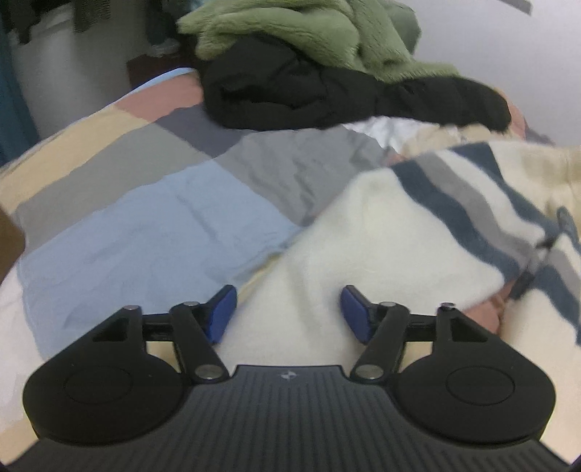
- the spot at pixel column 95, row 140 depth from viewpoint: 34.9 centimeters.
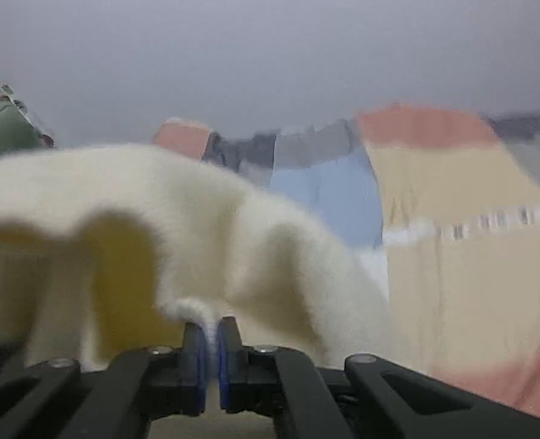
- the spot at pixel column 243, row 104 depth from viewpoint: 188.4 centimeters.
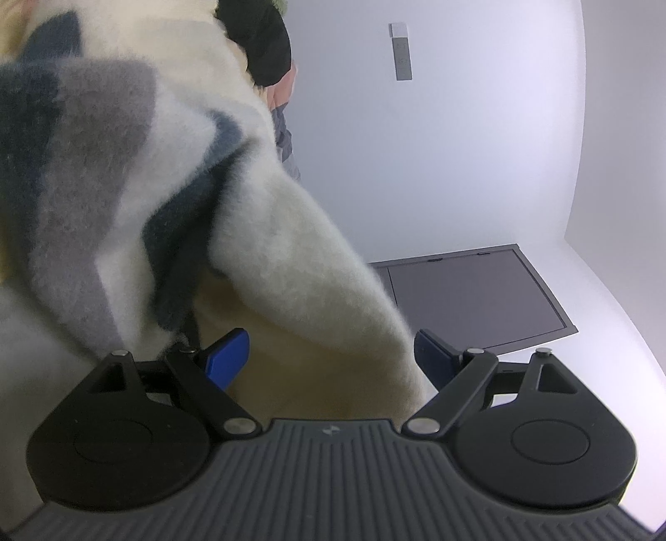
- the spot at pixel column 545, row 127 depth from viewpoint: 170.4 centimeters.
